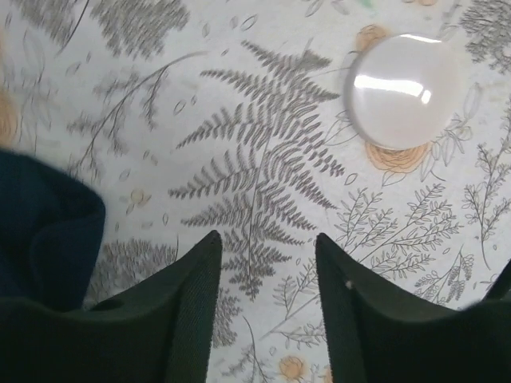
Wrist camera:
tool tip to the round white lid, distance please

About 121mm.

